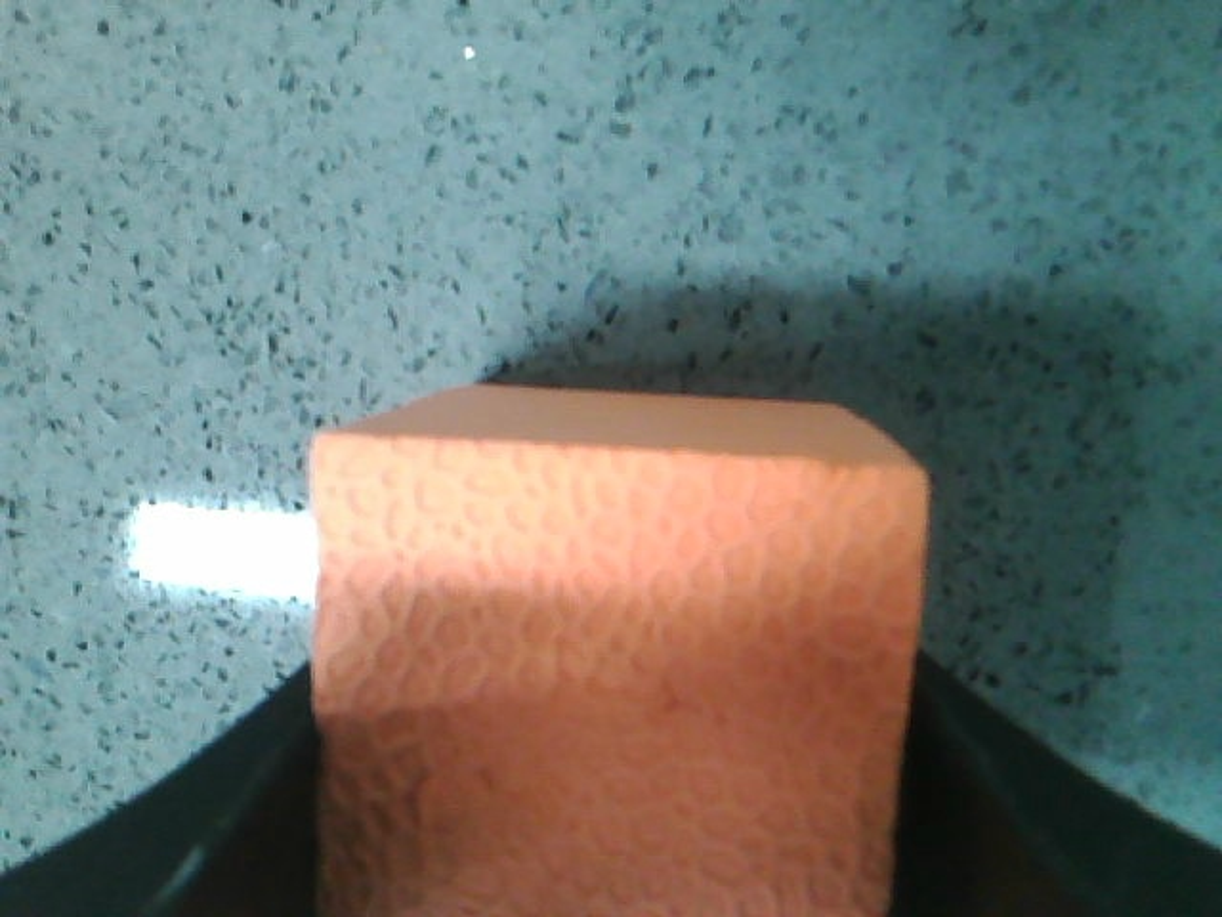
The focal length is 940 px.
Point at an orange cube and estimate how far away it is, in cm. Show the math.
Pixel: (617, 635)
Opposite edges: (316, 651), (915, 651)
Apparent span = 915 - 316 = 599 px
True span ~ 5.8 cm
Depth = focal length * true span / apparent span = 940 * 5.8 / 599 = 9.1 cm
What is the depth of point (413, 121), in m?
0.150
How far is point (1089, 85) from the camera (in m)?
0.138
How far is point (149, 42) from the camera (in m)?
0.154
